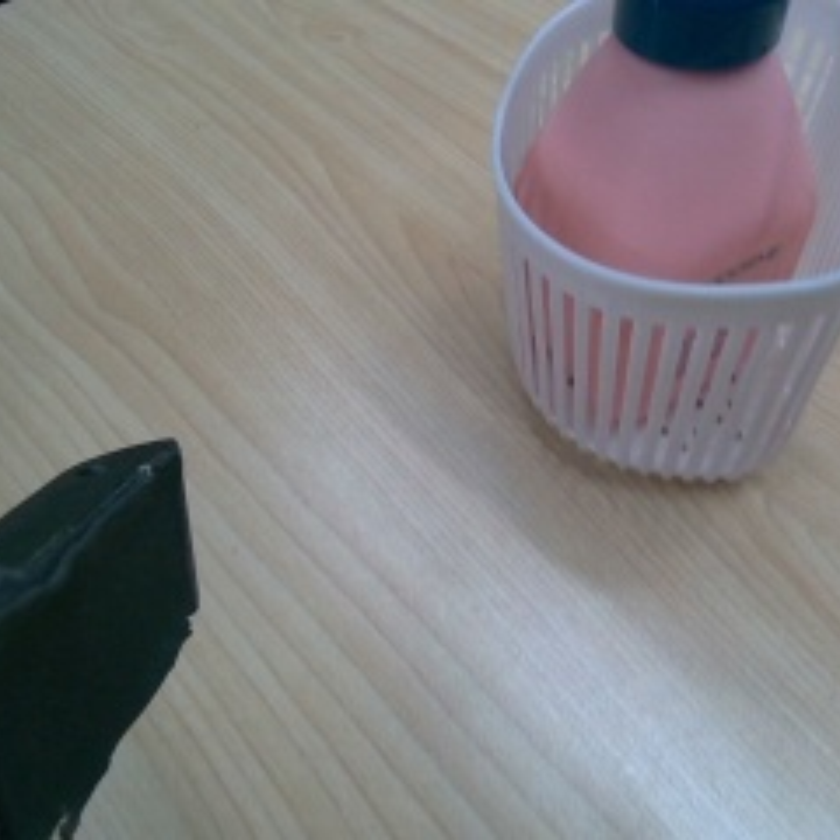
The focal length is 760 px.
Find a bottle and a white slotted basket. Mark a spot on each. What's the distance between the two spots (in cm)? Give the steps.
Bottle: pixel (666, 183), depth ≈ 18.0 cm
White slotted basket: pixel (614, 330), depth ≈ 17.4 cm
Offset across the image ≈ 3.8 cm
Depth offset = 18.0 − 17.4 = 0.6 cm
Distance = √(offset across the image² + depth offset²) = √(3.8² + 0.6²) = 3.8 cm
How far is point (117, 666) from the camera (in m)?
0.073
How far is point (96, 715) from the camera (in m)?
0.069
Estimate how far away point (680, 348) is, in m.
0.173
